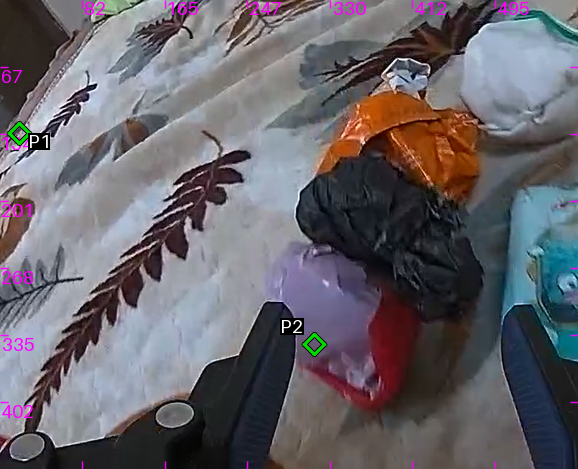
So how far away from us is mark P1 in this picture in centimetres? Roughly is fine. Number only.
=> 64
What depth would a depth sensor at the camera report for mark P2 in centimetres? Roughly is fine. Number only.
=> 19
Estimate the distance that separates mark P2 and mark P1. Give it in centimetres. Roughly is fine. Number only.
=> 62
